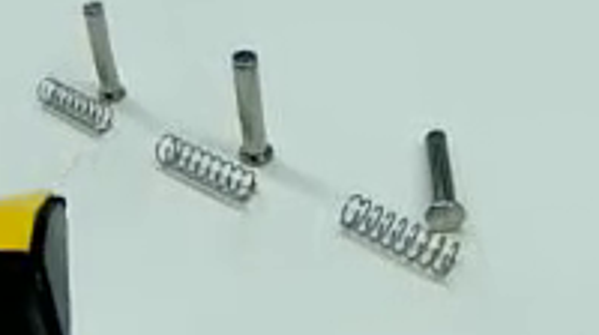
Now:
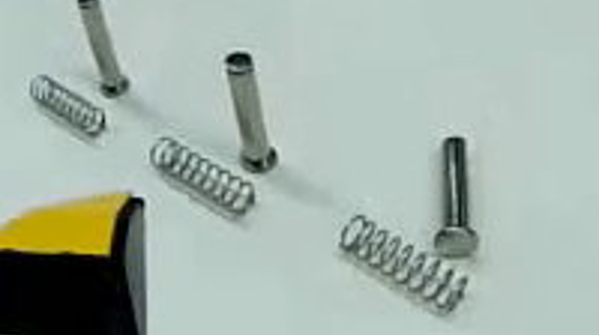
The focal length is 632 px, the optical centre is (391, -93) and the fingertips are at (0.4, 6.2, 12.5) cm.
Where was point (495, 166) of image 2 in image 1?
[474, 156]
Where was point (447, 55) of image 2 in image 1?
[422, 68]
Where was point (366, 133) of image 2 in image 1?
[354, 130]
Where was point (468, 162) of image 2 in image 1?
[449, 152]
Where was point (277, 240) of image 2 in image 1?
[276, 224]
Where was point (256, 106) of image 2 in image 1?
[257, 101]
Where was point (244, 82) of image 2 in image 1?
[248, 77]
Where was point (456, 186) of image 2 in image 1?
[440, 172]
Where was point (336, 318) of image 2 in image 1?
[336, 291]
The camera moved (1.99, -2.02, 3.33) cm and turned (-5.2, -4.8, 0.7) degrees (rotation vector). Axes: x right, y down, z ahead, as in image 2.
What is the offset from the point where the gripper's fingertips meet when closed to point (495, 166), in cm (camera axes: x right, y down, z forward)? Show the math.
Same point in image 1: (474, 156)
Lens distortion: significant, but it mostly cancels in the depth
With the camera's turn undone = (474, 156) rotated by (5.2, 4.8, -0.7) degrees = (528, 94)
Parallax in y = 94 - 166 = -72 px
Pixels from centre = 94 - (-93) = 187 px
Depth = (focal length * move down - pixels from centre * move ahead) / parallax = (632 * (-2.02) - 187 * 3.33) / (-72) = (-1276.64 - 622.71) / (-72) = -1899.35 / (-72) = 26.4 cm
Right of the camera ≈ 4.7 cm
Down from the camera ≈ 11.6 cm
From the fingertips = (right, down, depth) - fingertips = (4.7, 11.6, 26.4) - (0.4, 6.2, 12.5) = (4.3, 5.4, 13.9) cm
If I closed now, would that point be between the fingertips? no
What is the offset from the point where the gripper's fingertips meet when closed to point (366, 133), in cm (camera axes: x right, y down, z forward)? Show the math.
Same point in image 1: (354, 130)
Lens distortion: small
With the camera's turn undone = (354, 130) rotated by (5.2, 4.8, -0.7) degrees = (410, 67)
Parallax in y = 67 - 133 = -66 px
Pixels from centre = 67 - (-93) = 160 px
Depth = (focal length * move down - pixels from centre * move ahead) / parallax = (632 * (-2.02) - 160 * 3.33) / (-66) = (-1276.64 - 532.8) / (-66) = -1809.44 / (-66) = 27.4 cm
Right of the camera ≈ -1.1 cm
Down from the camera ≈ 10.3 cm
From the fingertips = (right, down, depth) - fingertips = (-1.1, 10.3, 27.4) - (0.4, 6.2, 12.5) = (-1.5, 4.1, 14.9) cm
If I closed now, would that point be between the fingertips? no
